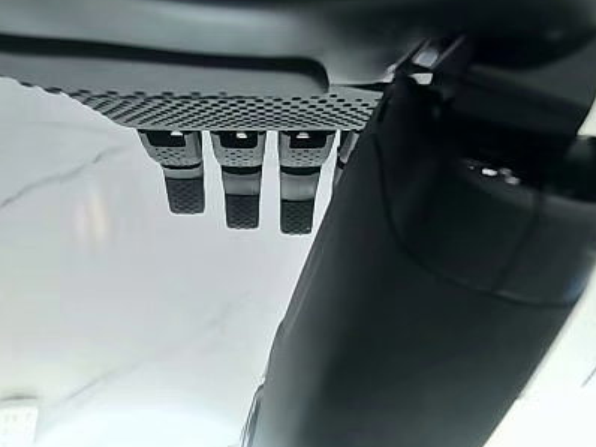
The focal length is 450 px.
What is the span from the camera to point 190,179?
18.1 centimetres

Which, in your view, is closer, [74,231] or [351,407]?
[351,407]

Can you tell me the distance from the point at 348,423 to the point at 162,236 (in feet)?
2.424

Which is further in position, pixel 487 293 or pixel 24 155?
pixel 24 155

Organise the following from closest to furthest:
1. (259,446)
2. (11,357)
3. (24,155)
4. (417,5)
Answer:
(417,5) < (259,446) < (24,155) < (11,357)

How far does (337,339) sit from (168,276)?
797mm

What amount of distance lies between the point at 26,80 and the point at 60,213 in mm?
671

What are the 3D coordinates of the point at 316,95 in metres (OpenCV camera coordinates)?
(0.003, -0.021, 0.075)

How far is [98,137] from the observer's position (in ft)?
2.053

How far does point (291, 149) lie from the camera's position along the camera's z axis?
0.149 meters

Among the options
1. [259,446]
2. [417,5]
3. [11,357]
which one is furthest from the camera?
[11,357]

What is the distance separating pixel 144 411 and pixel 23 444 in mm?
235

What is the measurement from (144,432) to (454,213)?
3.780 feet

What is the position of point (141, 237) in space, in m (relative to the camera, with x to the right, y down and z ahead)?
(-0.265, 0.025, 0.748)

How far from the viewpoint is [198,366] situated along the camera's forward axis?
993 mm

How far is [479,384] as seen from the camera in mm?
61

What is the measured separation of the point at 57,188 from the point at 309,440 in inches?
26.41

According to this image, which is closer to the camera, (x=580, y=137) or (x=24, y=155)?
(x=580, y=137)

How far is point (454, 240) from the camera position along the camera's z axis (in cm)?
5.3

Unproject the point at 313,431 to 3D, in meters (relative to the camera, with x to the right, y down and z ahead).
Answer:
(0.002, 0.031, 0.070)

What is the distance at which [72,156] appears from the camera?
2.045 feet

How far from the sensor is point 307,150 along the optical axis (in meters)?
0.148

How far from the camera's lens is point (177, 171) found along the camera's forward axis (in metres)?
0.174
